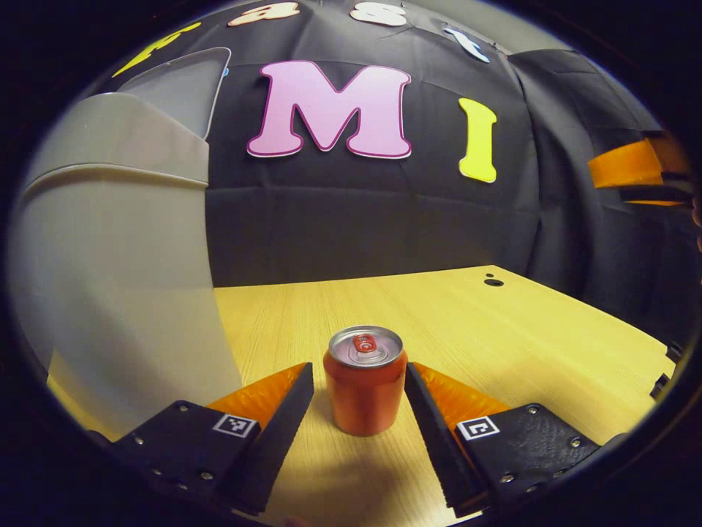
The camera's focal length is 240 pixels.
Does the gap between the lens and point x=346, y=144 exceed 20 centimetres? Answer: Yes.
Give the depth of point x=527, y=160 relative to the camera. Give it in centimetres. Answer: 56 centimetres.
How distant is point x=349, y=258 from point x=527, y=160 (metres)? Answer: 0.73 metres.
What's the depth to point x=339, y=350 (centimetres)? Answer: 15 centimetres.
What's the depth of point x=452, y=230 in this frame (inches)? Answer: 23 inches.
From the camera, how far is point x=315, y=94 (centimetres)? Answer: 38 centimetres.
